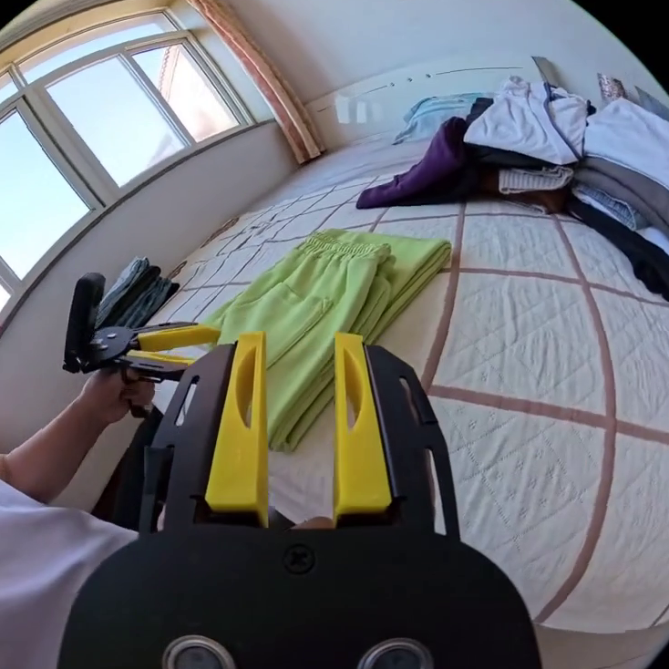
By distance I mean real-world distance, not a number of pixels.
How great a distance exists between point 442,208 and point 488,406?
1.538 ft

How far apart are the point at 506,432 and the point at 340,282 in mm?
257

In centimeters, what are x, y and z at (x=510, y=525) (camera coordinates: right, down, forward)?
(13.6, 13.2, 12.7)

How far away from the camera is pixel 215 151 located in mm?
1355

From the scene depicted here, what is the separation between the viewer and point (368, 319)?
304 millimetres

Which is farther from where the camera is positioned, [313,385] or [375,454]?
[313,385]

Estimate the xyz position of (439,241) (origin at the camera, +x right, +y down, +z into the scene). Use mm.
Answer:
(157, -141, 356)

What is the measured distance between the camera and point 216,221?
143.3 cm

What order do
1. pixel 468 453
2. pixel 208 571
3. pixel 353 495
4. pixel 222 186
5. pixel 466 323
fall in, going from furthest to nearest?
pixel 222 186 → pixel 466 323 → pixel 468 453 → pixel 353 495 → pixel 208 571

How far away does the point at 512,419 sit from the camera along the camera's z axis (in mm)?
181

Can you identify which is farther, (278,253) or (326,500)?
(278,253)

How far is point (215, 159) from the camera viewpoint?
1.366 meters

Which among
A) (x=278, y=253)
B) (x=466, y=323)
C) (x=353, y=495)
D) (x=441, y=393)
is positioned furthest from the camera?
(x=278, y=253)

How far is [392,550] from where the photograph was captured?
41 millimetres

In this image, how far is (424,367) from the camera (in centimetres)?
25.5

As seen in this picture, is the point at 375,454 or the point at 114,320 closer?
the point at 375,454

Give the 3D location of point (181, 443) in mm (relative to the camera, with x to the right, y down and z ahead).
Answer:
(-46, 32, 63)

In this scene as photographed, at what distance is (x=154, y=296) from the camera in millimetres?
848

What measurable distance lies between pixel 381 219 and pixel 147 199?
4.401 ft

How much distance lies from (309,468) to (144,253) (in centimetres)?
145.7

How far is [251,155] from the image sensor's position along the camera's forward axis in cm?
156.4
